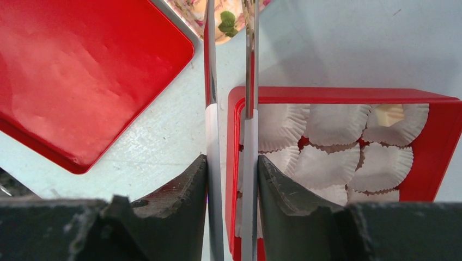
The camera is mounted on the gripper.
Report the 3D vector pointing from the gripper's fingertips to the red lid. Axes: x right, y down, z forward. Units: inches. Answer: (-5.4, -3.7, 3.2)
